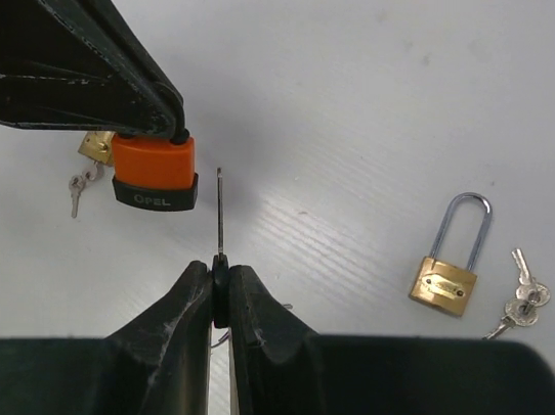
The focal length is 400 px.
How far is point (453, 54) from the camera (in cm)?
26.6
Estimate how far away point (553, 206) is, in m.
0.23
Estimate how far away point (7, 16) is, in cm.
14.4
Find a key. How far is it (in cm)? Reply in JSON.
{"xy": [77, 184], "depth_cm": 32.1}
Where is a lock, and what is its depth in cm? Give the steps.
Location: (442, 286)
Edge pixels: (435, 307), (479, 194)
Span in the image = √((479 - 435)² + (307 - 194)²) = 121 px
Real span ≈ 7.6 cm
Depth = focal length × real span / span in the image = 400 × 7.6 / 121 = 25.1 cm
